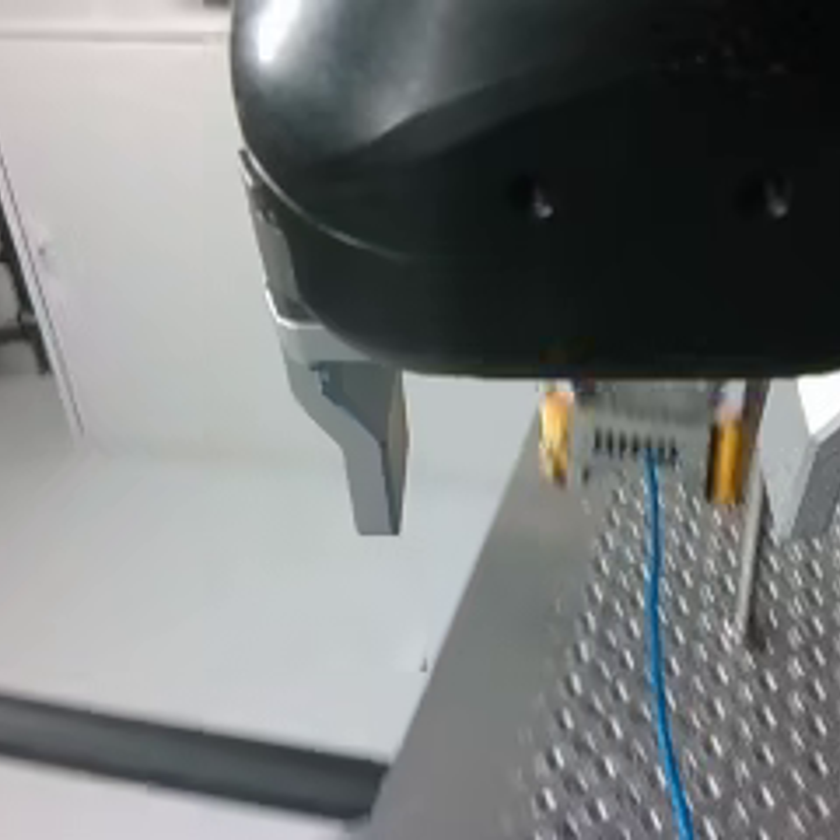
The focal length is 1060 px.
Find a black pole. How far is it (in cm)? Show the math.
Location: (57, 736)
Opposite edges: (60, 768), (71, 710)
Span in the image = sqrt((71 - 60)^2 + (768 - 710)^2) = 59 px
Physical span: about 2.5 cm
Depth = focal length * physical span / span in the image = 1060 * 2.5 / 59 = 44.9 cm
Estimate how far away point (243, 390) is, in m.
1.699
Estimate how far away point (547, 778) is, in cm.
41.5
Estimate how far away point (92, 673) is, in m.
1.400
